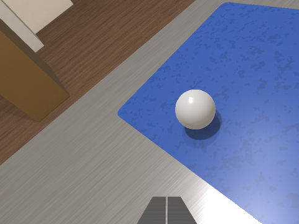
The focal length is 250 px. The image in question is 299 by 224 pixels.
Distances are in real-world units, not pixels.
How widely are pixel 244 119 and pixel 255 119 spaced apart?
0.011 meters

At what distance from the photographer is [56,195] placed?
318 millimetres

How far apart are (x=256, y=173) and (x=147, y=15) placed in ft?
6.044

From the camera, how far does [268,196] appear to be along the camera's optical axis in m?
0.204

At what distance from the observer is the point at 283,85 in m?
0.261

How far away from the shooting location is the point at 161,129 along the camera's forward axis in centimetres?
30.3

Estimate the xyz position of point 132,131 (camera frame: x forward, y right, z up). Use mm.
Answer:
(323, -21, -25)

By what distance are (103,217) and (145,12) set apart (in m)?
1.878

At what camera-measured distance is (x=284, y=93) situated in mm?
254

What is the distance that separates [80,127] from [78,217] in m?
0.134

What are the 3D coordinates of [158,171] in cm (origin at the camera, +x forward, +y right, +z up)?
(27.0, 0.9, -6.3)

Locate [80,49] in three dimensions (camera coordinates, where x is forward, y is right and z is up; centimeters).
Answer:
(204.7, -54.5, 49.4)

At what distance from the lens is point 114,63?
5.523ft

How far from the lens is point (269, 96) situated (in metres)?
0.260

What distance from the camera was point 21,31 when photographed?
7.514 ft

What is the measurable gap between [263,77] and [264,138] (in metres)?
0.079

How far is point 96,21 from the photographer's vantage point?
224.5 centimetres
